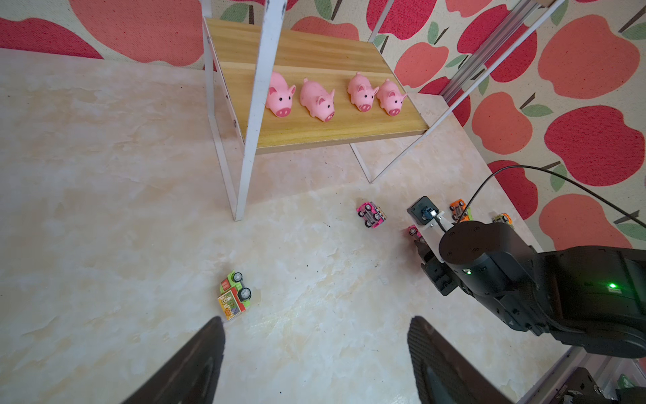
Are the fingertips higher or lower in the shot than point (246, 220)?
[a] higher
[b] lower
[b] lower
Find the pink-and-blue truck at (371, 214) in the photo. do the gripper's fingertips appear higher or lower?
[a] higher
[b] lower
[b] lower
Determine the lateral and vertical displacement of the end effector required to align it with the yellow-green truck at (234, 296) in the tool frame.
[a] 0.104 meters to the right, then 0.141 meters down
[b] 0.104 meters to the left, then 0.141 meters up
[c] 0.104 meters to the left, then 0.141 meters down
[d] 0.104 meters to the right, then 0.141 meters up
[c] 0.104 meters to the left, then 0.141 meters down
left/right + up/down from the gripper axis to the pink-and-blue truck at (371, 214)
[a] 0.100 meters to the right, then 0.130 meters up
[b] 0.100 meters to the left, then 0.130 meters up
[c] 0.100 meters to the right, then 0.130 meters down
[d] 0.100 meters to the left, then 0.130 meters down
[c] 0.100 meters to the right, then 0.130 meters down
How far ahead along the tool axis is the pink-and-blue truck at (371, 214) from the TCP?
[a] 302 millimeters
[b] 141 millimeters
[a] 302 millimeters
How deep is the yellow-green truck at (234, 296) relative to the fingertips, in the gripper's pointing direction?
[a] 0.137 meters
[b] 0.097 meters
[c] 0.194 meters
[a] 0.137 meters
